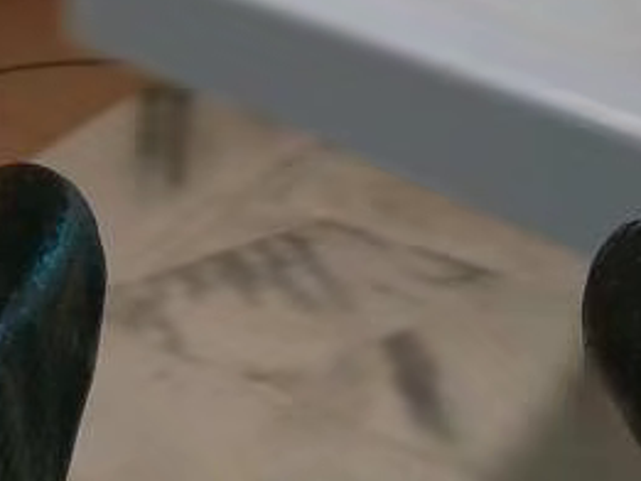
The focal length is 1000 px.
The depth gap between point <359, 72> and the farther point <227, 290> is ninety-two centimetres.
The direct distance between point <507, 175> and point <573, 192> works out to two centimetres.
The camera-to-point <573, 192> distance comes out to twenty-five centimetres.
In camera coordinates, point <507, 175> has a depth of twenty-six centimetres.
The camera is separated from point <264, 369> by one hundred ten centimetres.
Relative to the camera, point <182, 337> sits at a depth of one hundred fourteen centimetres.
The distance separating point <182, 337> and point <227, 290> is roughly nine centimetres.
